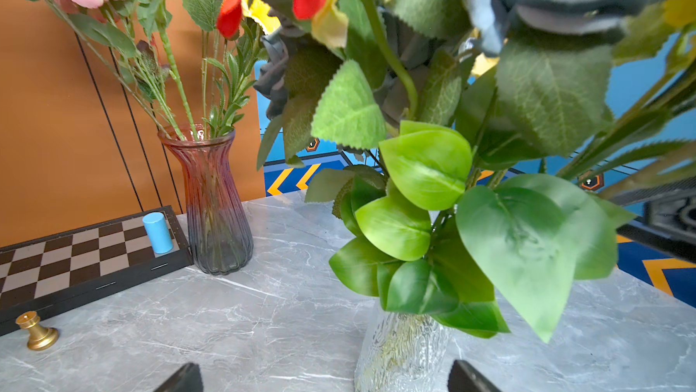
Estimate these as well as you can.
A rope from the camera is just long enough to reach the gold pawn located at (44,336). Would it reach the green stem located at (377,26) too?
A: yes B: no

A

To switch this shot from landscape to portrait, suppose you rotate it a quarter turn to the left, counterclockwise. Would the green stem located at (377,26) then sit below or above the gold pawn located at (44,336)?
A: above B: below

A

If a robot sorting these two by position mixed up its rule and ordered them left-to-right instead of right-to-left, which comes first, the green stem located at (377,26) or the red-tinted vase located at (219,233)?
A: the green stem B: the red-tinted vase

B

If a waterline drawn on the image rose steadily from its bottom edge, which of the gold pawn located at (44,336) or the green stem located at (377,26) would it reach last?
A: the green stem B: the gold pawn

A

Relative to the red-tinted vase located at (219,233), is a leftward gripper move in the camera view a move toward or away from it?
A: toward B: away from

A

